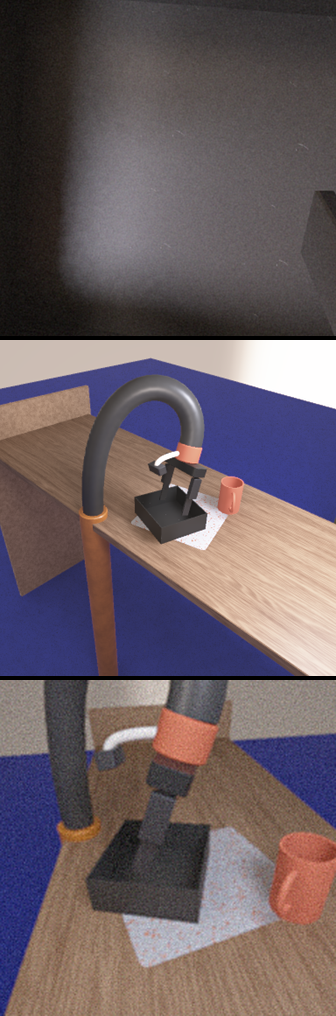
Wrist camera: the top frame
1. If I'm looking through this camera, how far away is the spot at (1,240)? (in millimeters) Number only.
188
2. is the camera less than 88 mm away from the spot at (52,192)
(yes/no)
no
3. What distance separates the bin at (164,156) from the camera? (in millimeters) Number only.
191
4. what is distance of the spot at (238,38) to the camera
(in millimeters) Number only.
179
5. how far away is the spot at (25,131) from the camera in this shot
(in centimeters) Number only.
19.5
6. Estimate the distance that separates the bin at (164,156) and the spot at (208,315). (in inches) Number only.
3.1
